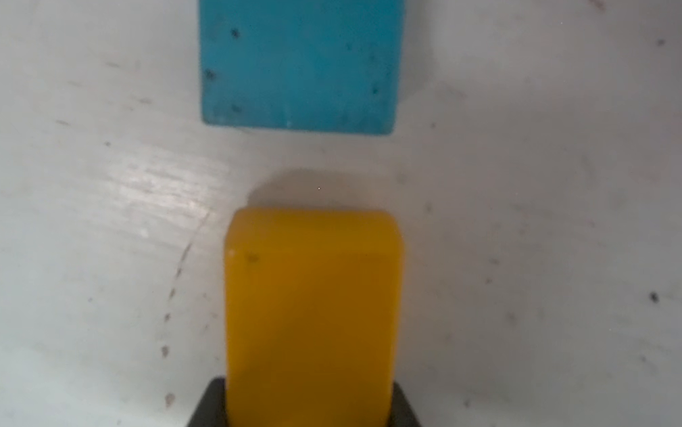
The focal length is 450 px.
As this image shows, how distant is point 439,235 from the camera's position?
9.0 centimetres

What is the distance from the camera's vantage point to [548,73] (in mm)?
78

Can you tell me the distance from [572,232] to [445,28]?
0.140ft

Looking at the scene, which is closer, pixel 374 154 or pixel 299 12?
pixel 299 12

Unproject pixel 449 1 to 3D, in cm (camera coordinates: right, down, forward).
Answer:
(1.8, -3.3, 7.3)

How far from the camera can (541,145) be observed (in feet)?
0.272

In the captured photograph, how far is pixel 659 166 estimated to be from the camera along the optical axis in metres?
0.085

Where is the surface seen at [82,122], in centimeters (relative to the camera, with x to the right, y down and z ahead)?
(-4.8, -1.6, 7.8)

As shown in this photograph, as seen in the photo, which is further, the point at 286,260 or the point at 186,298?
the point at 186,298

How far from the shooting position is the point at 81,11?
0.071 m

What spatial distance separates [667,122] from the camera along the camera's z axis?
81 mm

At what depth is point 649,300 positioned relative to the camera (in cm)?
9.5

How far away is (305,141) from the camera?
82 mm

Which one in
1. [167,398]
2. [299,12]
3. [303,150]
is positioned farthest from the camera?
[167,398]

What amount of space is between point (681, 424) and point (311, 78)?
0.101 metres

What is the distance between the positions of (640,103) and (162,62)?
82mm

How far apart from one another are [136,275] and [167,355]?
1.9 cm

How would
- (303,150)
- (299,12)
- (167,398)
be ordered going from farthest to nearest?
(167,398) > (303,150) > (299,12)

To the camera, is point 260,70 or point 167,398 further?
point 167,398

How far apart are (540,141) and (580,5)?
2.2 cm

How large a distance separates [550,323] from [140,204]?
0.273ft

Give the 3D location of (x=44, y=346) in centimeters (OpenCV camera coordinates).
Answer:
(-6.5, 2.7, 9.8)

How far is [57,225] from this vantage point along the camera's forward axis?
0.087 meters
